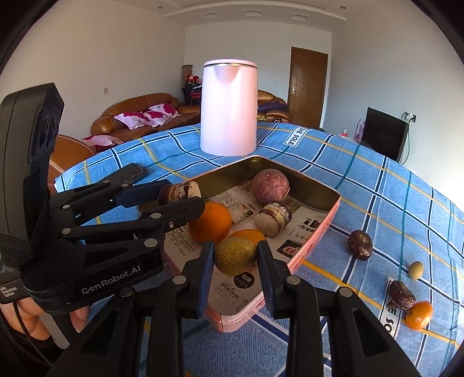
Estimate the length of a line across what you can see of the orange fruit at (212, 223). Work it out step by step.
Physical span ~ 4.5 cm
Endpoints: (197, 241), (226, 208)
Span in the image = sqrt((226 - 197)**2 + (241 - 208)**2) = 44 px
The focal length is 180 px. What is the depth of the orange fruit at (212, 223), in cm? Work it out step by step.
Distance = focal length * physical span / span in the image = 180 * 4.5 / 44 = 18.4 cm
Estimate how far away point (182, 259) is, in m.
0.170
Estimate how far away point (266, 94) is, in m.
3.321
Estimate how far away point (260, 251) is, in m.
0.105
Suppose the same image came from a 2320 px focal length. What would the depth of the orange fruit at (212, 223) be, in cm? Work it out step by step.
Distance = focal length * physical span / span in the image = 2320 * 4.5 / 44 = 237.3 cm
